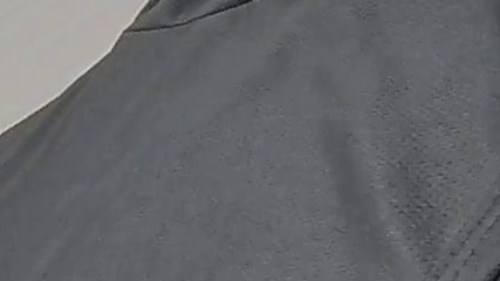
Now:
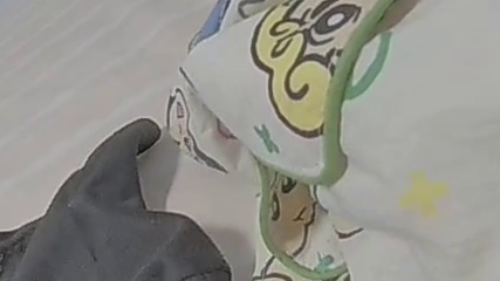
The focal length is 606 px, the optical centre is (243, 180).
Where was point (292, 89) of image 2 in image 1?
out of view
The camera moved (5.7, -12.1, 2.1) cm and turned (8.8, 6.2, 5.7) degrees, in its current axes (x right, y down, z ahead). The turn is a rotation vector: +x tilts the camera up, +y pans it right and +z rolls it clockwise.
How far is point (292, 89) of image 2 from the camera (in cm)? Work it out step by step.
Match in image 1: out of view, so can't triangulate
Estimated depth ≈ 11.5 cm
